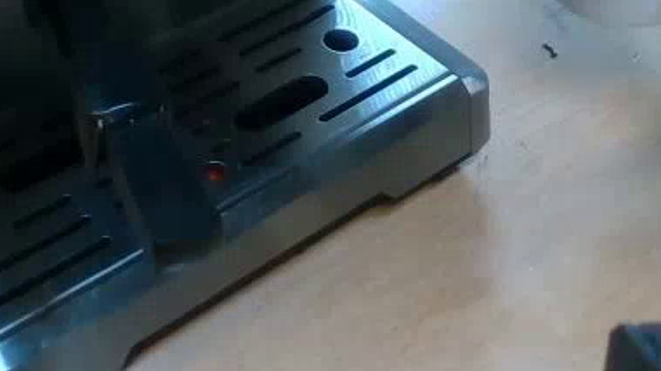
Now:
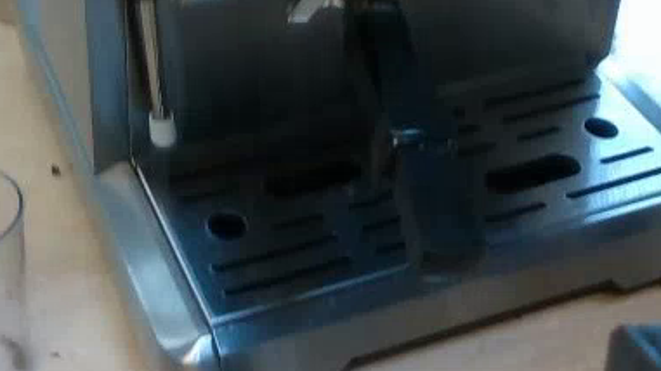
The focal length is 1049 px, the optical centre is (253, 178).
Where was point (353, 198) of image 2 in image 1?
[98, 173]
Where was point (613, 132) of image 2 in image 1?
[353, 42]
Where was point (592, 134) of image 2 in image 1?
[333, 48]
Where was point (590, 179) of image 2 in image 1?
[340, 96]
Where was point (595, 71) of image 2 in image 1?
out of view
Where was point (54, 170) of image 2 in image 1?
out of view
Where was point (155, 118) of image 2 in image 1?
out of view
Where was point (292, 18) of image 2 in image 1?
out of view
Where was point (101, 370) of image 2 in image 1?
out of view
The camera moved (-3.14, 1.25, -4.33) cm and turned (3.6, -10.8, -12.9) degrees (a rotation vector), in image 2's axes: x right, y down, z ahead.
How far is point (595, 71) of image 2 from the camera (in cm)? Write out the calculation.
In image 1: out of view, so can't triangulate
Estimated depth ≈ 62.0 cm
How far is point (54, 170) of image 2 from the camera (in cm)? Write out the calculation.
In image 1: out of view, so can't triangulate
Estimated depth ≈ 60.8 cm
